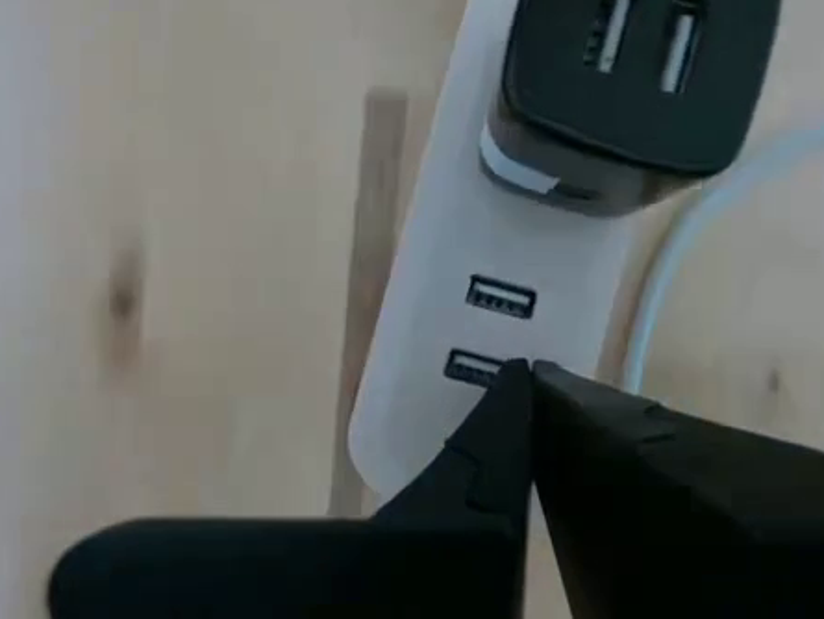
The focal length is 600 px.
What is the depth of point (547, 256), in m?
0.114
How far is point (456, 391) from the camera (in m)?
0.114
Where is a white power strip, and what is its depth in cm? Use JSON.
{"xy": [478, 230], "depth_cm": 11.3}
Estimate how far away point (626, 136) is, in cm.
8.0
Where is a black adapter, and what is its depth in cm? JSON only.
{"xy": [643, 28], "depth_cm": 8.0}
